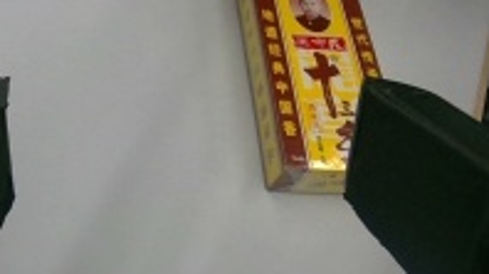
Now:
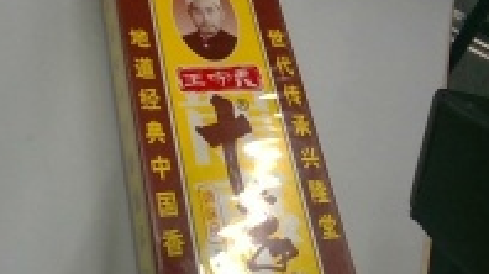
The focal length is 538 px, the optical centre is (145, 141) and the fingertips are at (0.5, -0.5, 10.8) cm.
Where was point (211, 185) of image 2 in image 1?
[313, 100]
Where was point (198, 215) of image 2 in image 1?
[305, 116]
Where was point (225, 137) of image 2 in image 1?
[322, 75]
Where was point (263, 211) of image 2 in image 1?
[345, 119]
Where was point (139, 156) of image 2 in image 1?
[267, 81]
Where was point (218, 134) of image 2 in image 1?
[317, 73]
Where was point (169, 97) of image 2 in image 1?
[286, 50]
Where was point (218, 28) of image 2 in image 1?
[318, 14]
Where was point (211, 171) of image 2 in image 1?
[313, 93]
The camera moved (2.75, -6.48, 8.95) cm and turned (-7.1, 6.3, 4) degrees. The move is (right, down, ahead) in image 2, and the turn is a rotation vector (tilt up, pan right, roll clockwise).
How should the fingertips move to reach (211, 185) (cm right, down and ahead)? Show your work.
In image 1: (313, 100)
Lens distortion: small
With the camera's turn undone = (313, 100) rotated by (7.1, -6.3, -4) degrees = (247, 24)
Parallax in y = 24 - 185 = -161 px
Pixels from centre = 24 - 141 = -117 px
Depth = (focal length × move down - pixels from centre × move ahead) / parallax = (538 × (-6.48) - (-117) × 8.95) / (-161) = (-3486.24 - (-1047.15)) / (-161) = -2439.09 / (-161) = 15.1 cm
Right of the camera = (x - centre x) × depth / focal length = (211 - 145) × 15.1 / 538 = 1.9 cm
Down from the camera = (y - centre y) × depth / focal length = (185 - 141) × 15.1 / 538 = 1.2 cm
From the fingertips = (right, down, depth) - fingertips = (1.9, 1.2, 15.1) - (0.5, -0.5, 10.8) = (1.4, 1.7, 4.3) cm
Is that point where the fingertips would close? no
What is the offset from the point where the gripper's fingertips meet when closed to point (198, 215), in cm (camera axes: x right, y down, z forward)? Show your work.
In image 1: (305, 116)
Lens distortion: small
With the camera's turn undone = (305, 116) rotated by (7.1, -6.3, -4) degrees = (240, 41)
Parallax in y = 41 - 215 = -174 px
Pixels from centre = 41 - 141 = -100 px
Depth = (focal length × move down - pixels from centre × move ahead) / parallax = (538 × (-6.48) - (-100) × 8.95) / (-174) = (-3486.24 - (-895)) / (-174) = -2591.24 / (-174) = 14.9 cm
Right of the camera = (x - centre x) × depth / focal length = (198 - 145) × 14.9 / 538 = 1.5 cm
Down from the camera = (y - centre y) × depth / focal length = (215 - 141) × 14.9 / 538 = 2.0 cm
From the fingertips = (right, down, depth) - fingertips = (1.5, 2.0, 14.9) - (0.5, -0.5, 10.8) = (1.0, 2.5, 4.1) cm
Is that point where the fingertips would close? no
